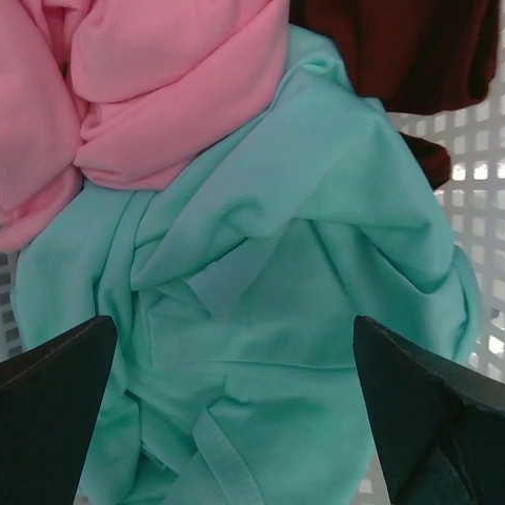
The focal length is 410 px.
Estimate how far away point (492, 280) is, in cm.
14.3
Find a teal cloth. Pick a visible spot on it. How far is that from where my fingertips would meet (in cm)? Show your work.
Where the fingertips would meet: pixel (232, 323), depth: about 14.8 cm
Teal cloth: pixel (233, 276), depth: about 16.7 cm
Ahead = object depth - fingertip depth = 16.7 - 14.8 = 1.9 cm
Right of the fingertips: about -0.1 cm
Down from the fingertips: about -1.6 cm
Total distance = sqrt(ahead^2 + right^2 + down^2) = sqrt(1.9^2 + (-0.1)^2 + (-1.6)^2) = 2.5 cm
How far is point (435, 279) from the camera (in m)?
0.15
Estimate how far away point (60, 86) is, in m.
0.17
